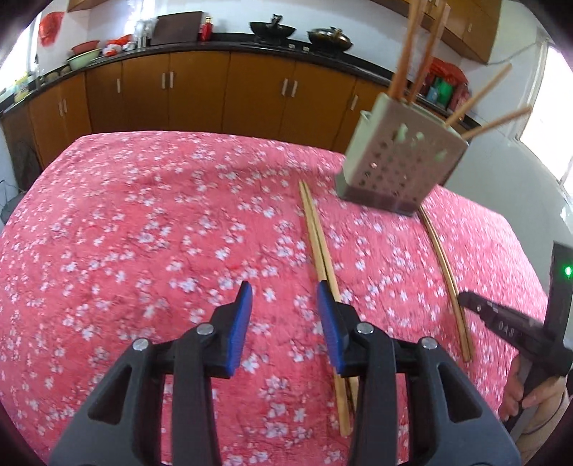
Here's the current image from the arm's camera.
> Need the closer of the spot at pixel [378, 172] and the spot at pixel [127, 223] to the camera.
spot at pixel [127, 223]
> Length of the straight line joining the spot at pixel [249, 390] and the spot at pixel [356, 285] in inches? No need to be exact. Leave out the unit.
5
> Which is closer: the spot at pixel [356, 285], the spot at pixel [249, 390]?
spot at pixel [249, 390]
